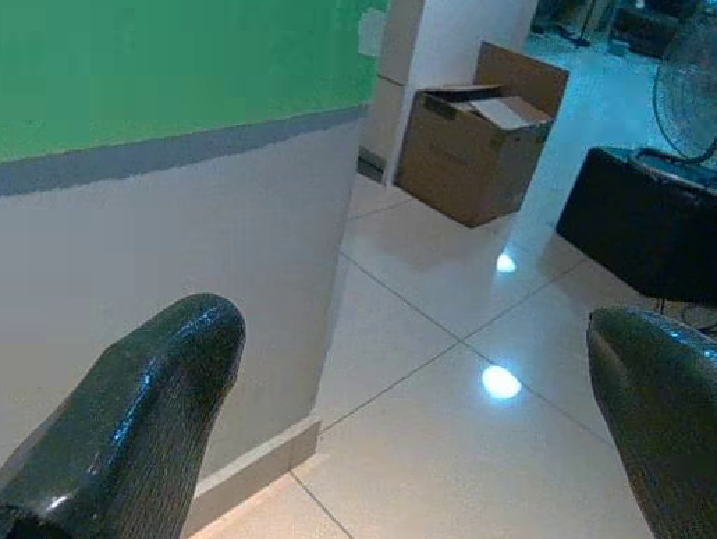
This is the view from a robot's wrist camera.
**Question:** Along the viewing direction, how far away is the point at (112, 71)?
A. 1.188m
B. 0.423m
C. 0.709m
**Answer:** B. 0.423m

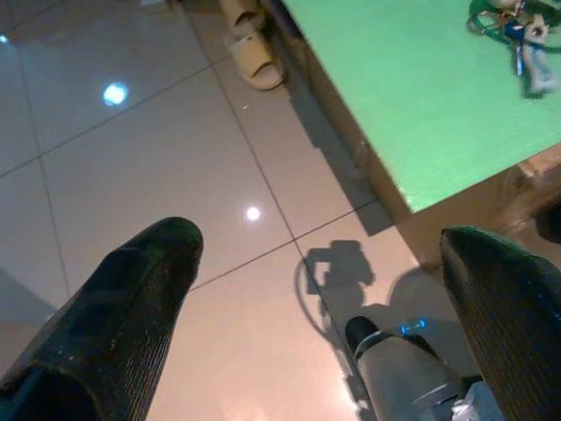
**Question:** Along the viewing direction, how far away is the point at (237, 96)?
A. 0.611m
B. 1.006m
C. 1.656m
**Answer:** B. 1.006m

